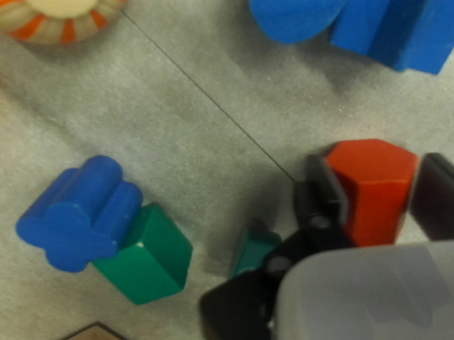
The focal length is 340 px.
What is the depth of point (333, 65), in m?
0.145
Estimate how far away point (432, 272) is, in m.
0.075
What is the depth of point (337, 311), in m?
0.069
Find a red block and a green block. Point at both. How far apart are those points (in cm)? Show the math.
Red block: pixel (372, 164), depth ≈ 14.1 cm
Green block: pixel (147, 269), depth ≈ 17.2 cm
Difference in the image plane ≈ 11.5 cm
Depth difference = 17.2 - 14.1 = 3.1 cm
Total distance = √(difference in the image plane² + depth difference²) = √(11.5² + 3.1²) = 11.9 cm
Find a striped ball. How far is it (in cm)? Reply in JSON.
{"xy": [42, 21], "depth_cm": 10.7}
